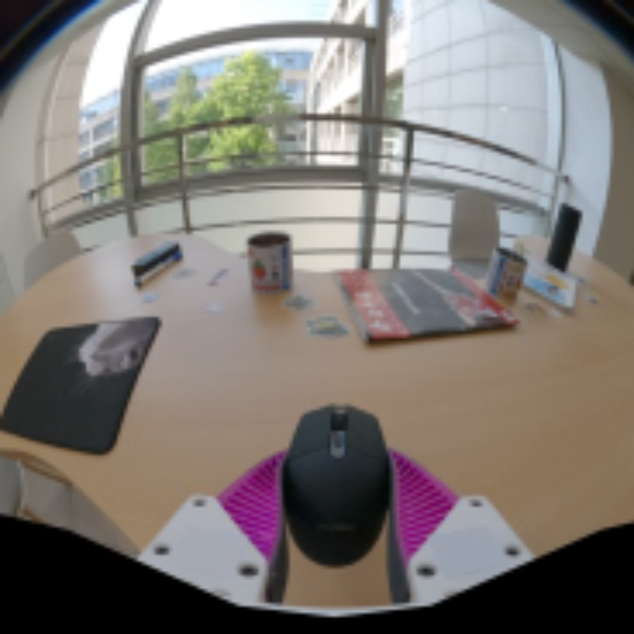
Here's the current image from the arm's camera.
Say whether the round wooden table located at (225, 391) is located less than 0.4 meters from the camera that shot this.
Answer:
Yep
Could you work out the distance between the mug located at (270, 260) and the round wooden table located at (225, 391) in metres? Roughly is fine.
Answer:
0.22 meters
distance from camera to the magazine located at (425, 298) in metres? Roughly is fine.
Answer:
0.48 meters
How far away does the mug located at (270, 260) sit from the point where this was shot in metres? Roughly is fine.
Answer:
0.46 meters
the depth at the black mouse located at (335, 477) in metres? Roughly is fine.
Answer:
0.11 meters
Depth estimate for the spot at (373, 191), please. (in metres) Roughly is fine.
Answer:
1.69 meters
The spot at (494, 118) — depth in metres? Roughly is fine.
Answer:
1.48 meters
